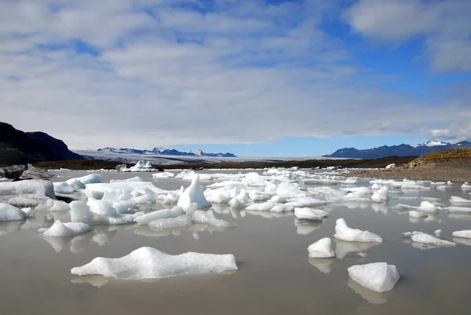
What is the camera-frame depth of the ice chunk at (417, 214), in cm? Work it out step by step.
Opposite edges: (408, 213), (427, 216)
Actual size parallel to the image plane ≈ 31.6 cm
Size in the image = √((427 - 408)² + (216 - 213)²) = 19 px
Focal length ≈ 350 px
Depth = focal length × actual size / size in the image = 350 × 31.6 / 19 = 582.1 cm
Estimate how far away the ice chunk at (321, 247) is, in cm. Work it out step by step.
Opposite edges: (307, 249), (334, 249)
Actual size parallel to the image plane ≈ 27.1 cm
Size in the image = 334 - 307 = 27 px
Depth = focal length × actual size / size in the image = 350 × 27.1 / 27 = 351.3 cm
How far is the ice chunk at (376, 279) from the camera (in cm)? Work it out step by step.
Opposite edges: (350, 277), (398, 272)
Actual size parallel to the image plane ≈ 36.9 cm
Size in the image = √((398 - 350)² + (277 - 272)²) = 48 px
Depth = focal length × actual size / size in the image = 350 × 36.9 / 48 = 269.1 cm
